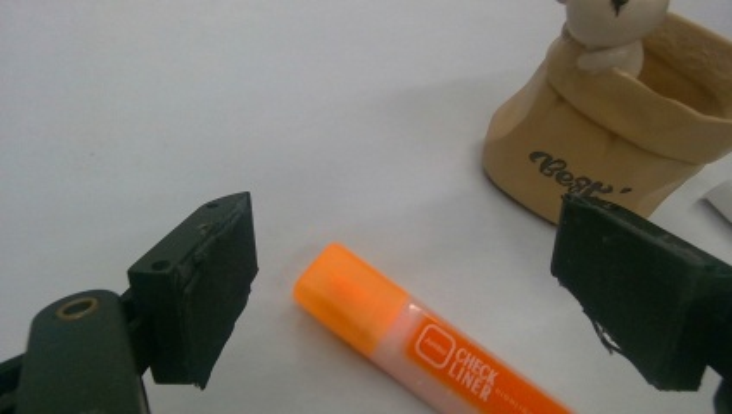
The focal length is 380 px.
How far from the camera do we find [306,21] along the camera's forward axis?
0.259 m

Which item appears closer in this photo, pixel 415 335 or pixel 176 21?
pixel 415 335

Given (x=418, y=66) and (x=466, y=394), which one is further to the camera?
(x=418, y=66)

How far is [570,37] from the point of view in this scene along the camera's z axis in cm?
13.4

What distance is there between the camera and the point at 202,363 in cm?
7.0

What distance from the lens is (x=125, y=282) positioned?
0.466 ft

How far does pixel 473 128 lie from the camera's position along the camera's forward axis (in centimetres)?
21.8

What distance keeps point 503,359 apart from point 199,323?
0.118m

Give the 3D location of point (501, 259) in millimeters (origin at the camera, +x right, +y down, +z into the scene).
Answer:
(61, 24, 169)

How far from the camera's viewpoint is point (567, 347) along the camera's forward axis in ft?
0.490

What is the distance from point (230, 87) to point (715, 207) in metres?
0.273

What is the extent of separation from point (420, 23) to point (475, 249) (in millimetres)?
188

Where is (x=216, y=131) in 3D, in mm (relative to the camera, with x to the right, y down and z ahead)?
(-76, -39, 191)

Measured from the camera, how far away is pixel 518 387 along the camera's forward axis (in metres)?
0.123

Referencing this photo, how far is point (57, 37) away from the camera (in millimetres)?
218

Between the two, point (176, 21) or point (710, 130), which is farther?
point (176, 21)

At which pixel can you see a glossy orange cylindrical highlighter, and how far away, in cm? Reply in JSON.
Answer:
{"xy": [415, 340], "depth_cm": 12.6}

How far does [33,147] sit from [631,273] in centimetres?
23.2

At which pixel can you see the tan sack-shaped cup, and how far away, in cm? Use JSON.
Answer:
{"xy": [622, 137], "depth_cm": 13.5}
